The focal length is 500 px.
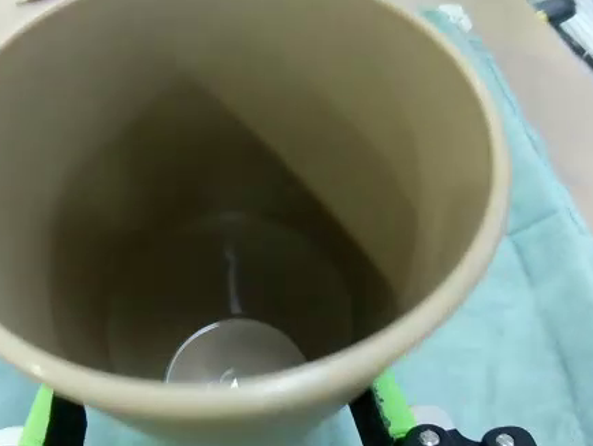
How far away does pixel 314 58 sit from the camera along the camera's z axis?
114mm

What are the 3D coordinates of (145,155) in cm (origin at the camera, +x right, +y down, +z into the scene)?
(-3.9, -1.8, 12.5)

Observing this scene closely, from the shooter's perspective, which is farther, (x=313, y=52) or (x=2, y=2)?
(x=2, y=2)

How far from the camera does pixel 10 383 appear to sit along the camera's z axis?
184mm

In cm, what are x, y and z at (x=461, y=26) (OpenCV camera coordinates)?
(12.7, -14.8, 34.4)

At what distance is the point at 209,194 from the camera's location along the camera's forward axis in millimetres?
142

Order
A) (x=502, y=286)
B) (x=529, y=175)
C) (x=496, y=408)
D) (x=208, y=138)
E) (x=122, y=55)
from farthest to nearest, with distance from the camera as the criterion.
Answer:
(x=529, y=175) → (x=502, y=286) → (x=496, y=408) → (x=208, y=138) → (x=122, y=55)

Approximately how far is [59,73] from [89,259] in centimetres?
5.2

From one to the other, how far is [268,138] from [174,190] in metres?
0.031

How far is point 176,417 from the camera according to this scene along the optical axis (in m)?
0.055

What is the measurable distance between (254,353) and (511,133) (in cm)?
20.6

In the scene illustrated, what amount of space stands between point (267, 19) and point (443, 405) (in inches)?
6.79

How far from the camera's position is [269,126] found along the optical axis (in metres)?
0.125

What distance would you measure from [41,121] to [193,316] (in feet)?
0.296

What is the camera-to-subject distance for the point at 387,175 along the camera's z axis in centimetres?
11.6

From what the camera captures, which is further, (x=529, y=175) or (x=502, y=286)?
(x=529, y=175)

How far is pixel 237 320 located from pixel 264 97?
0.280 feet

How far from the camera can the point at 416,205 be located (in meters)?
0.109

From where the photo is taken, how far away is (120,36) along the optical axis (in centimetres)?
10.0

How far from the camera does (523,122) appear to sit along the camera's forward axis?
0.319 meters

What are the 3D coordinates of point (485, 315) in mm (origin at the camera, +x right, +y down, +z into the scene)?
(90, 43, 222)

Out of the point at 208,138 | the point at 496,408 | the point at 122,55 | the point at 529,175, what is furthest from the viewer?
the point at 529,175
